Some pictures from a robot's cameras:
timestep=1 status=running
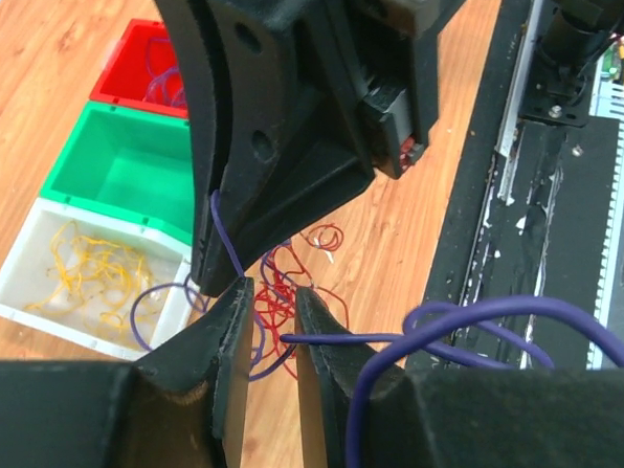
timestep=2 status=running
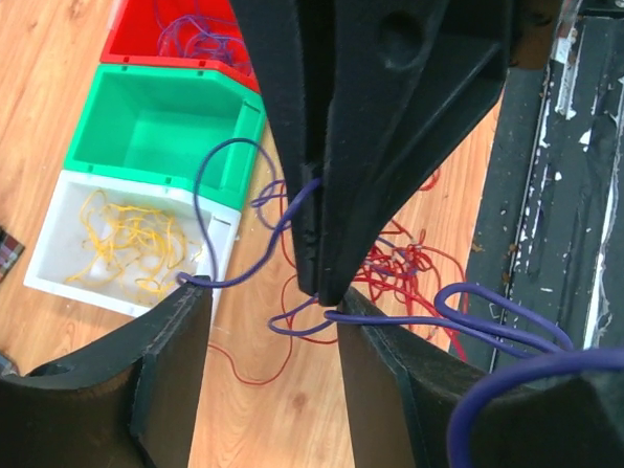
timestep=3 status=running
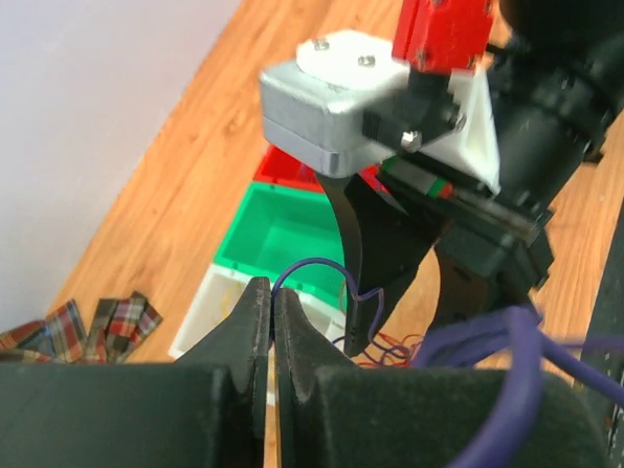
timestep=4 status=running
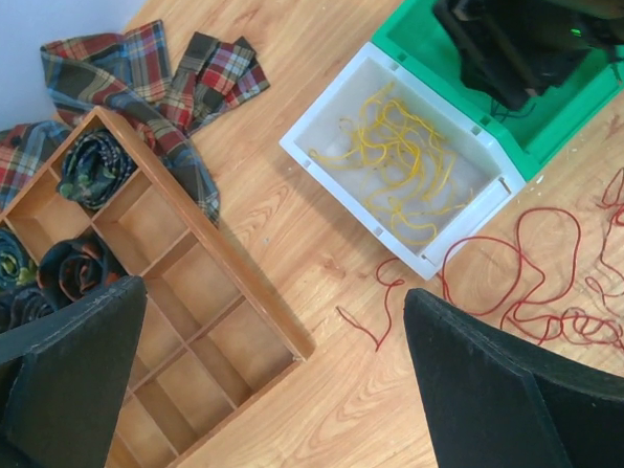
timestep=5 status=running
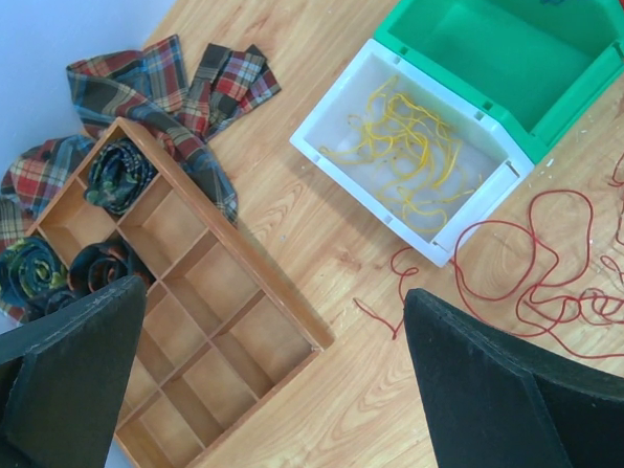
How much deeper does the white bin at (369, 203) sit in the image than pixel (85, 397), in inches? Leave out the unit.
11.9
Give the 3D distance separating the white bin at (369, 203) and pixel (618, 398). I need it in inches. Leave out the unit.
13.6
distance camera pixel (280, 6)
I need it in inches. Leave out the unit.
21.4
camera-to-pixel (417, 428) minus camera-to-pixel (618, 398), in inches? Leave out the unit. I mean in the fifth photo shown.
15.0
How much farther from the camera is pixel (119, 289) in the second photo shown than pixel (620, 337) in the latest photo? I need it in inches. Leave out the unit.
2.5
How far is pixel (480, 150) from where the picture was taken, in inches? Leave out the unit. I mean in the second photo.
17.5
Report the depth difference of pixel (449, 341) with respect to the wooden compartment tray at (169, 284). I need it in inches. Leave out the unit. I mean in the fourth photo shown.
-15.2
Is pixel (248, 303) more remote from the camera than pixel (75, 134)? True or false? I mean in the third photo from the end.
false
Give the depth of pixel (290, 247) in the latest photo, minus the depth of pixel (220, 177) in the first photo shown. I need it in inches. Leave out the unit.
14.3
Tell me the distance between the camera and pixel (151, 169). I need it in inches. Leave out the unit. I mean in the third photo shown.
30.4
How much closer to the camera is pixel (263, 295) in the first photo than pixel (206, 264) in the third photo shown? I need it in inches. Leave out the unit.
7.0
